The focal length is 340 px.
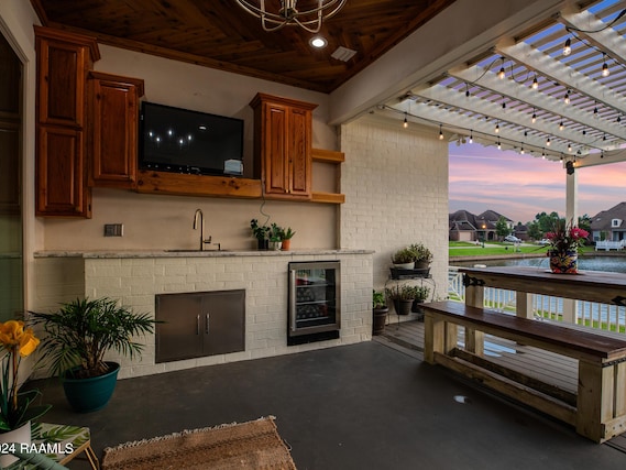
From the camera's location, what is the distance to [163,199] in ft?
12.6

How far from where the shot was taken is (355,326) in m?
4.21

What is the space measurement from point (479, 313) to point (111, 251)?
3.68m

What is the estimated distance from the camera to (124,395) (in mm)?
2844

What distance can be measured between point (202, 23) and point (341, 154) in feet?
7.07

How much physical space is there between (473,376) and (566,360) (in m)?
1.28

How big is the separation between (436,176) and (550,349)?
3.67 m

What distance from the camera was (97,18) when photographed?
334 cm

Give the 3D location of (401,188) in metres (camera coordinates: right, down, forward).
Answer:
(1.37, -0.72, 5.26)

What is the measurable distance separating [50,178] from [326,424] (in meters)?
3.12

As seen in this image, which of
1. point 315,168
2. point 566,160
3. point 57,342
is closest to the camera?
point 57,342

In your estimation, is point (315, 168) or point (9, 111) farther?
point (315, 168)

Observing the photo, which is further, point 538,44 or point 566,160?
point 566,160

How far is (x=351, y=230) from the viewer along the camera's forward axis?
486cm

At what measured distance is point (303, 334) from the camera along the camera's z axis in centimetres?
388

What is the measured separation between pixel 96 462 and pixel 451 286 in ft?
19.0

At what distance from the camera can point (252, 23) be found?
10.9ft

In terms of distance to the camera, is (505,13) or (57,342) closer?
(505,13)

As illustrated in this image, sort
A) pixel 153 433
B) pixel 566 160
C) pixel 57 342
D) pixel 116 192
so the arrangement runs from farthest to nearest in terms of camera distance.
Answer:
pixel 566 160, pixel 116 192, pixel 57 342, pixel 153 433

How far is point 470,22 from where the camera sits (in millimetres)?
2662

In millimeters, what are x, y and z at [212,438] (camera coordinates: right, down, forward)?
(-630, 1289, 2198)

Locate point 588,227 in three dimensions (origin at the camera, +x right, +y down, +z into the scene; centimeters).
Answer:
(424, -12, 509)

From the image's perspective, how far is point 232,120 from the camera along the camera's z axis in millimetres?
3991
